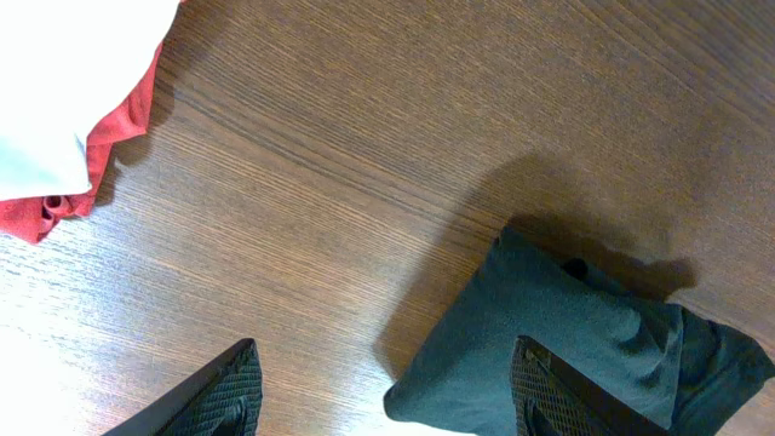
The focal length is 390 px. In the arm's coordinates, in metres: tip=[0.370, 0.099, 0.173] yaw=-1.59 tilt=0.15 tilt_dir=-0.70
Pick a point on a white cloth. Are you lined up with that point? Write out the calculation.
White cloth: at (79, 44)
Going straight down, the gripper lands at: (361, 178)
Offset right in the picture ≈ -0.139 m
Offset up in the picture ≈ 0.080 m
Picture right, in the arm's axes = (cos(yaw), sin(yaw)) = (cos(-1.59), sin(-1.59)) = (-0.019, -1.000)
Picture up, in the arm's axes = (-sin(yaw), cos(yaw)) = (1.000, -0.019)
Move = offset right · picture right + offset up · picture up = -0.139 · (-0.019, -1.000) + 0.080 · (1.000, -0.019) = (0.083, 0.137) m
Goal = tip + move = (0.370, 0.099) + (0.083, 0.137) = (0.453, 0.236) m
Length of the move = √(0.083² + 0.137²) = 0.160 m
Lined up (within 0.02 m)? 0.160 ≥ 0.02, so no
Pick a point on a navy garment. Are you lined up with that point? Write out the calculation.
Navy garment: at (673, 362)
Going straight down, the gripper lands at: (361, 178)
Offset right in the picture ≈ 0.229 m
Offset up in the picture ≈ -0.133 m
Picture right, in the arm's axes = (cos(yaw), sin(yaw)) = (cos(-1.59), sin(-1.59)) = (-0.019, -1.000)
Picture up, in the arm's axes = (-sin(yaw), cos(yaw)) = (1.000, -0.019)
Move = offset right · picture right + offset up · picture up = 0.229 · (-0.019, -1.000) + (-0.133) · (1.000, -0.019) = (-0.137, -0.226) m
Goal = tip + move = (0.370, 0.099) + (-0.137, -0.226) = (0.233, -0.127) m
Length of the move = √((-0.137)² + (-0.226)²) = 0.264 m
Lined up (within 0.02 m)? 0.264 ≥ 0.02, so no
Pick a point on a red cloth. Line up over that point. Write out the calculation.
Red cloth: at (30, 216)
Going straight down, the gripper lands at: (361, 178)
Offset right in the picture ≈ -0.193 m
Offset up in the picture ≈ -0.012 m
Picture right, in the arm's axes = (cos(yaw), sin(yaw)) = (cos(-1.59), sin(-1.59)) = (-0.019, -1.000)
Picture up, in the arm's axes = (-sin(yaw), cos(yaw)) = (1.000, -0.019)
Move = offset right · picture right + offset up · picture up = -0.193 · (-0.019, -1.000) + (-0.012) · (1.000, -0.019) = (-0.008, 0.193) m
Goal = tip + move = (0.370, 0.099) + (-0.008, 0.193) = (0.362, 0.292) m
Length of the move = √((-0.008)² + 0.193²) = 0.193 m
Lined up to begin with (within 0.02 m)? 0.193 ≥ 0.02, so no
